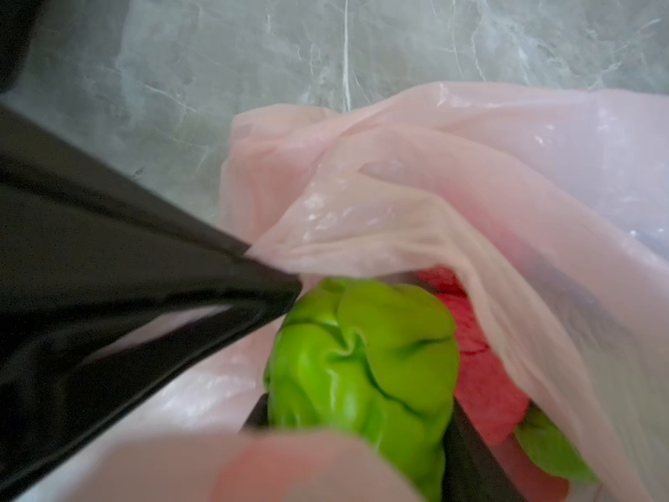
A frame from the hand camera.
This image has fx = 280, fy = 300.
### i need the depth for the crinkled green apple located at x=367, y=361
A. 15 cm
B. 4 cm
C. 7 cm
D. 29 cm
C. 7 cm

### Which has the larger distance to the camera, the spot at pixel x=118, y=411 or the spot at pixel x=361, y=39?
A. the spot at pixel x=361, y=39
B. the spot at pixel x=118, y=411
A. the spot at pixel x=361, y=39

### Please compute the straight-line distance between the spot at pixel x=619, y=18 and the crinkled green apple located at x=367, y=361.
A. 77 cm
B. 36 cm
B. 36 cm

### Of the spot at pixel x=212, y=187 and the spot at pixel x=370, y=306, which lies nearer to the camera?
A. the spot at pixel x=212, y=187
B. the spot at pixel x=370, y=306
B. the spot at pixel x=370, y=306

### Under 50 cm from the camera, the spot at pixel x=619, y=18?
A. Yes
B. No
A. Yes

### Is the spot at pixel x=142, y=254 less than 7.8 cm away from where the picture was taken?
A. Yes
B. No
A. Yes

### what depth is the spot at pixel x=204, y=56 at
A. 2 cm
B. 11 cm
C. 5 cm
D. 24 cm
D. 24 cm

